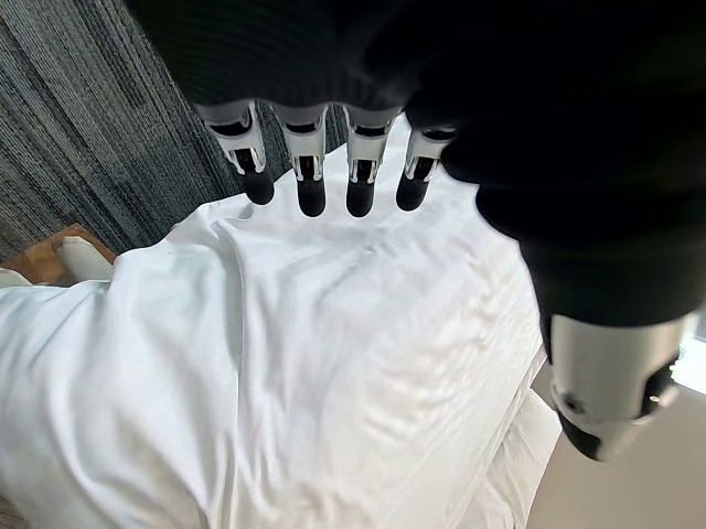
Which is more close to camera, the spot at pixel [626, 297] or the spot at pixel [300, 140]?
The spot at pixel [626, 297]

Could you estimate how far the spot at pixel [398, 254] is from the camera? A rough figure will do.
35 centimetres

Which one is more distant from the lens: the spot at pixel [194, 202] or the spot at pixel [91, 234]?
The spot at pixel [194, 202]

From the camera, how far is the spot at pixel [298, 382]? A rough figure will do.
27 centimetres

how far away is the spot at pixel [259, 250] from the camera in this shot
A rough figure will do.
32 centimetres

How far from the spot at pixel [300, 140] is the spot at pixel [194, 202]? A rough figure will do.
82 centimetres

